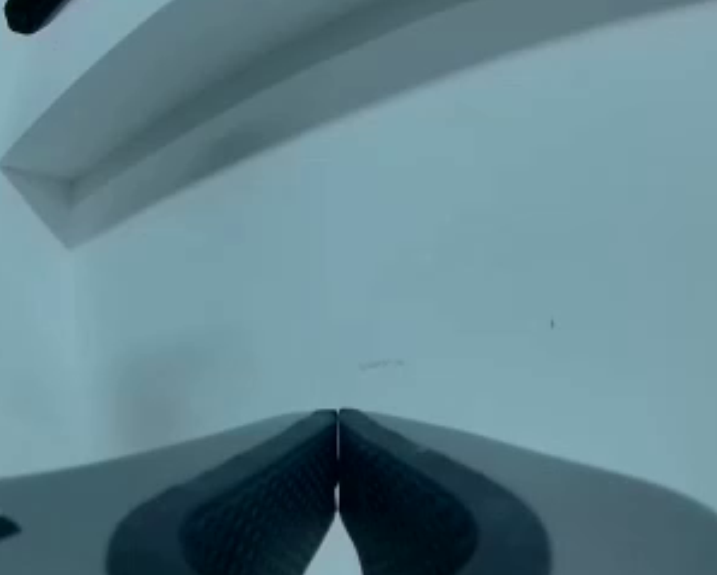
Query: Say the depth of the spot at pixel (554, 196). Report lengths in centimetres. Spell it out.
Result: Thirty-two centimetres.
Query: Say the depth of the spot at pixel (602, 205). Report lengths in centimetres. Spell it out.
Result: Thirty centimetres.
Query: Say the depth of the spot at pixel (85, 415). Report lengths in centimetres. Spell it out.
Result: Fifty-four centimetres.
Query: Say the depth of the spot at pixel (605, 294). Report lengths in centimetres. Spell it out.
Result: Thirty centimetres.
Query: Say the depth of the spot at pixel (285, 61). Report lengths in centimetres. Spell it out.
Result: Forty-two centimetres.
